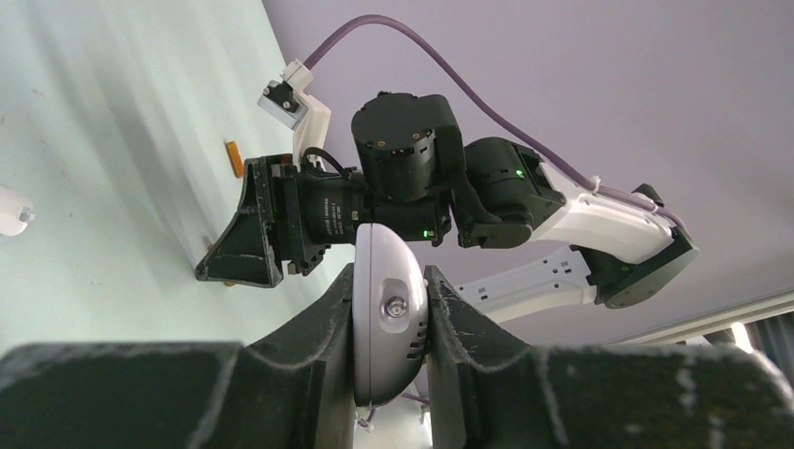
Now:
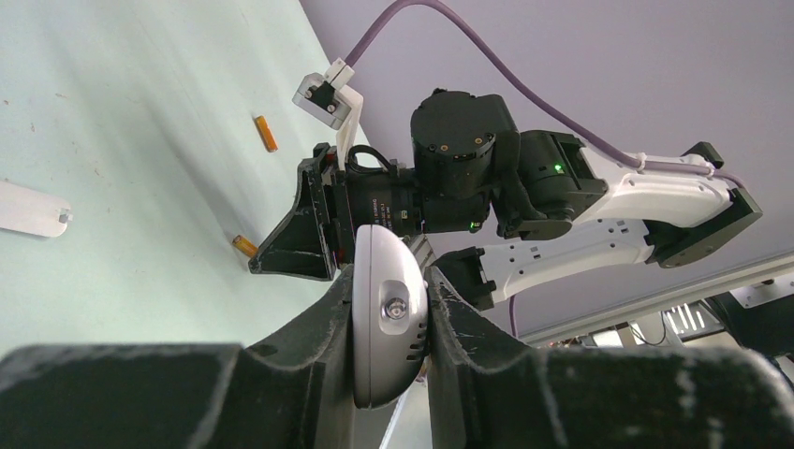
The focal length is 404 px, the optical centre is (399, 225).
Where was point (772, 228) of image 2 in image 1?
[683, 292]
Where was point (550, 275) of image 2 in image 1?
[497, 320]
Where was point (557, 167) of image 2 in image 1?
moved
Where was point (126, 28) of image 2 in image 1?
[110, 37]
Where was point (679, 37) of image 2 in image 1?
[612, 119]
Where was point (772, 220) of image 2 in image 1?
[683, 285]
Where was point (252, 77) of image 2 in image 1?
[226, 101]
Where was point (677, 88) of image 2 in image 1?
[610, 162]
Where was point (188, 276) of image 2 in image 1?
[145, 292]
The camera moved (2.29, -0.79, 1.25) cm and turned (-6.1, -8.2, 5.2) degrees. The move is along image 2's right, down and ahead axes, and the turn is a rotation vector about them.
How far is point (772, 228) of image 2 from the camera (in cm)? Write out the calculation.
In image 1: (683, 292)
Lens distortion: small
Without the rotation = (683, 292) rotated by (6.1, 8.2, -5.2) degrees = (780, 222)
Shift in x = 780 - 772 = 8 px, too small to triangulate
Depth by eye ≈ 69.3 cm
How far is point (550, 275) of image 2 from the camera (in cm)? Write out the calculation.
In image 1: (497, 320)
Lens distortion: small
Without the rotation = (497, 320) rotated by (6.1, 8.2, -5.2) degrees = (565, 267)
Shift in x = 565 - 550 = 15 px
Pixels from centre = 565 - 399 = 166 px
Depth = (focal length * move right - pixels from centre * move ahead) / shift = (404 * 2.29 - 166 * 1.25) / 15 = (925.16 - 207.5) / 15 = 717.66 / 15 = 47.8 cm
